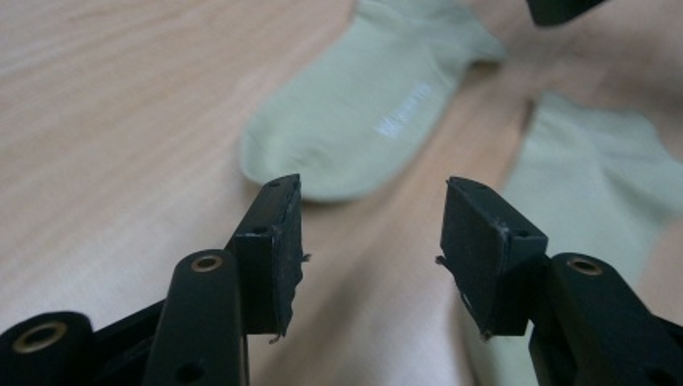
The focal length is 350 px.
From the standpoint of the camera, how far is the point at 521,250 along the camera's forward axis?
7.2cm

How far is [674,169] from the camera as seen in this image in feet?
0.574

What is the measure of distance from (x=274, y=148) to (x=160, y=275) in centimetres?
7.5

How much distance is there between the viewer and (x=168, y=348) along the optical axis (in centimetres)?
5.1

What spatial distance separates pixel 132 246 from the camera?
0.140 metres

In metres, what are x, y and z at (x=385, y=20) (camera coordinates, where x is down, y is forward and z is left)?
(-0.113, 0.227, -0.029)

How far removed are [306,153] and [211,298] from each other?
11.7cm

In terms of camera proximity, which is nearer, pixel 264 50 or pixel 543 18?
pixel 543 18

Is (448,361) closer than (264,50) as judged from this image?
Yes

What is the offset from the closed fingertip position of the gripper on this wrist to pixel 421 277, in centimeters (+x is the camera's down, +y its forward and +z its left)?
(2.9, 3.6, -2.4)

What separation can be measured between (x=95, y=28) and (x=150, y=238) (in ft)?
0.444

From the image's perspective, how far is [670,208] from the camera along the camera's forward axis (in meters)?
0.166

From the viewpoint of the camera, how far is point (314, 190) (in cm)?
16.3

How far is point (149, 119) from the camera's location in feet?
0.554

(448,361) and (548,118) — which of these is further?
(548,118)

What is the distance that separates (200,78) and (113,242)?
9.4 cm

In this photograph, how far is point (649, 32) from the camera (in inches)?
10.34

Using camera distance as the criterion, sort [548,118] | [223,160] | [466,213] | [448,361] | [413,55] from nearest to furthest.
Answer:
1. [466,213]
2. [448,361]
3. [223,160]
4. [548,118]
5. [413,55]

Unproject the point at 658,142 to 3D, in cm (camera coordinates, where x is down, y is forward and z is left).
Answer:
(-2.8, 19.3, -17.6)

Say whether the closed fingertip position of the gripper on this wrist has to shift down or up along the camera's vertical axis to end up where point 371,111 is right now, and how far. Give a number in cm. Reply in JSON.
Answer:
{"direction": "up", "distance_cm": 5.2}

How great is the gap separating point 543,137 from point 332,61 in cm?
12.5

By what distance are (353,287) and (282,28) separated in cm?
16.0

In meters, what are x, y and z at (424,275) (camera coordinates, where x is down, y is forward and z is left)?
(0.035, 0.150, -0.035)

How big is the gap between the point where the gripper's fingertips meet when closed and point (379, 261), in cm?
4.3

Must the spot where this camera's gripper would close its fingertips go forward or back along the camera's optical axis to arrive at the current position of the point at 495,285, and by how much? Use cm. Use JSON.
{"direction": "back", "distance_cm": 3.8}

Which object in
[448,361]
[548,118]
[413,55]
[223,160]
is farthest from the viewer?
[413,55]

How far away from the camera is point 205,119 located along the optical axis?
6.82 inches
